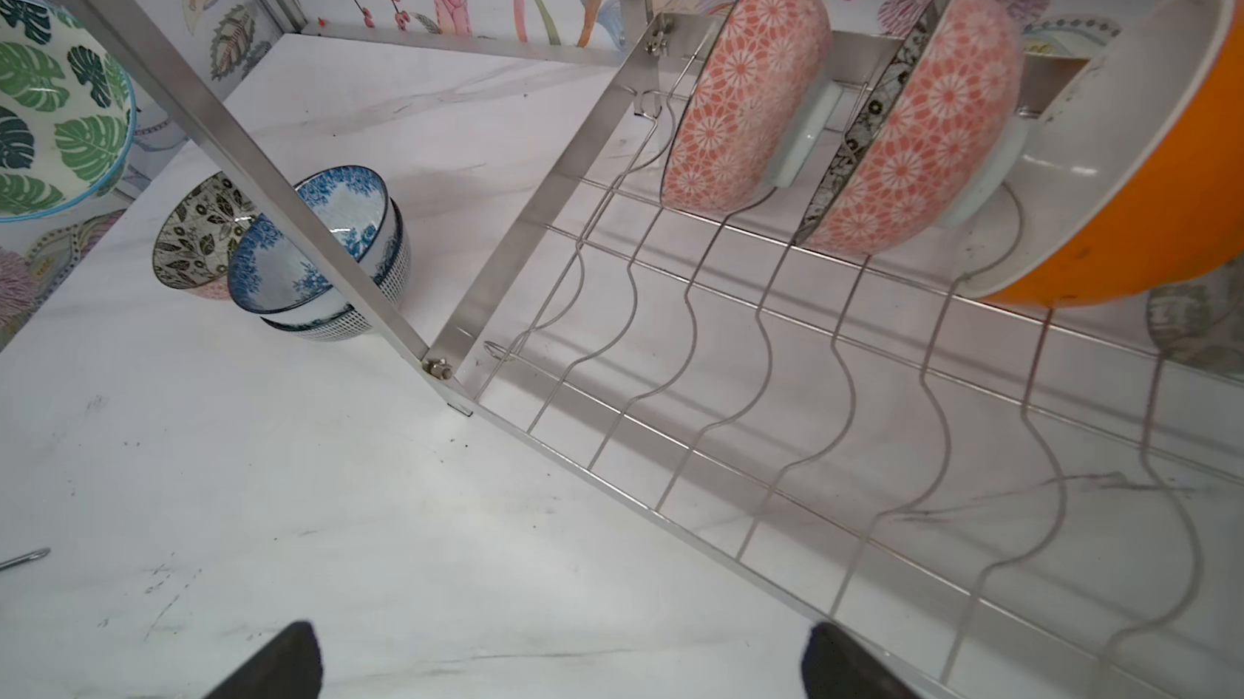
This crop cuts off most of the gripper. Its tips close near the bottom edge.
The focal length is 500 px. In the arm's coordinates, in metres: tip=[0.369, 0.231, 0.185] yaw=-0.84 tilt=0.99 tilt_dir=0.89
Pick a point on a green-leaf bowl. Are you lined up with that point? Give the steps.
Green-leaf bowl: pixel (1, 105)
Going straight down, the gripper lands at: (645, 664)
Gap right in the picture: about -0.329 m
Gap up in the picture: about 0.259 m
Picture right, in the arm's axes = (cos(yaw), sin(yaw)) = (cos(-0.84), sin(-0.84)) = (0.667, -0.745)
Picture up, in the arm's axes = (-sin(yaw), cos(yaw)) = (0.745, 0.667)
Move = gap right * picture right + gap up * picture up = -0.329 * (0.667, -0.745) + 0.259 * (0.745, 0.667) = (-0.026, 0.418) m
Target = tip + move = (0.369, 0.231) + (-0.026, 0.418) = (0.343, 0.649) m
Distance to move = sqrt((-0.026)^2 + 0.418^2) = 0.419 m
Lined up (within 0.02 m)? 0.419 >= 0.02, so no
